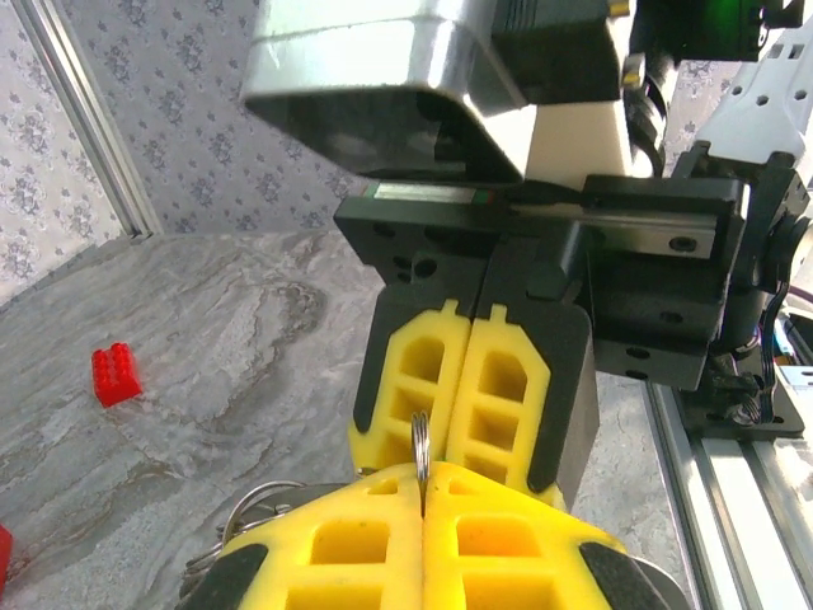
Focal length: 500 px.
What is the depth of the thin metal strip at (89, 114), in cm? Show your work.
True size ≈ 4.8 cm
Opposite edges: (73, 123), (104, 108)
Size in pixels = √((104 - 73)² + (123 - 108)²) = 34 px
Distance from the camera = focal length · true size / size in pixels = 500 · 4.8 / 34 = 70.6 cm
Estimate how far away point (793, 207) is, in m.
0.300
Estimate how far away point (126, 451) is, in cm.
38.3
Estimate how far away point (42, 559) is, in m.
0.314
